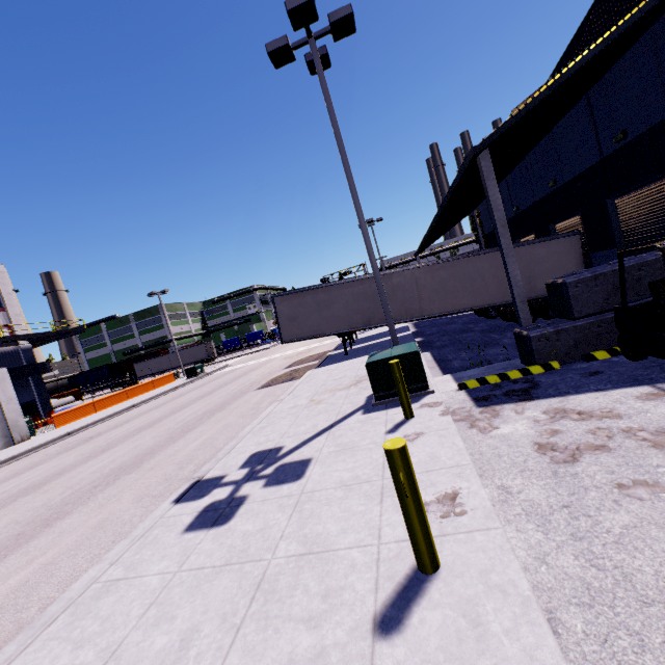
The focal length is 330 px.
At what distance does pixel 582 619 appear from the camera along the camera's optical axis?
2.39m

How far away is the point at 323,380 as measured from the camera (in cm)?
1293

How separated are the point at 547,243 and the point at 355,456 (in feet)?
50.1

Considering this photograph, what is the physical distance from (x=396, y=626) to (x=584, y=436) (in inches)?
145

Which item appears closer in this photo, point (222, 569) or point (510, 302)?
point (222, 569)

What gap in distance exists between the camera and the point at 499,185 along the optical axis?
23.2 metres

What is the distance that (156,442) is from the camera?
39.4 feet

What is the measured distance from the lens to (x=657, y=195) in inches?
437

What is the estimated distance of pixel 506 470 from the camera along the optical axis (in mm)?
4355

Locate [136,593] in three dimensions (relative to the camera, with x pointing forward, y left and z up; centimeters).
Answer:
(382, 225, -300)

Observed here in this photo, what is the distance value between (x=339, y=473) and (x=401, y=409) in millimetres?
2511

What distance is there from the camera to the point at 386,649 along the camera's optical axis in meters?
2.43

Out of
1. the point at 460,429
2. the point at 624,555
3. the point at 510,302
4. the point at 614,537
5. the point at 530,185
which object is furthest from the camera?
the point at 530,185

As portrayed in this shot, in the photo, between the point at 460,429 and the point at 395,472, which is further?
the point at 460,429

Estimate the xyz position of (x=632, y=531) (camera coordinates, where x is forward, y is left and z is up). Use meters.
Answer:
(2.97, -2.68, -1.78)

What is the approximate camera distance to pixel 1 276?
29.7m

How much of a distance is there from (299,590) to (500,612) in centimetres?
177

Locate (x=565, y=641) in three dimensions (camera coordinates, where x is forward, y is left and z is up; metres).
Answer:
(2.29, -1.61, -2.13)

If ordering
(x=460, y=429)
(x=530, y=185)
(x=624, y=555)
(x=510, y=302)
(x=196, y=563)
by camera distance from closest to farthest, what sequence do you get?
(x=624, y=555), (x=196, y=563), (x=460, y=429), (x=510, y=302), (x=530, y=185)

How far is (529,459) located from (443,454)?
111 centimetres

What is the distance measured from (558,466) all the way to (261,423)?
7.24 m

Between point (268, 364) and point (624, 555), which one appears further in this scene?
point (268, 364)

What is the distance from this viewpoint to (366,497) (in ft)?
14.5
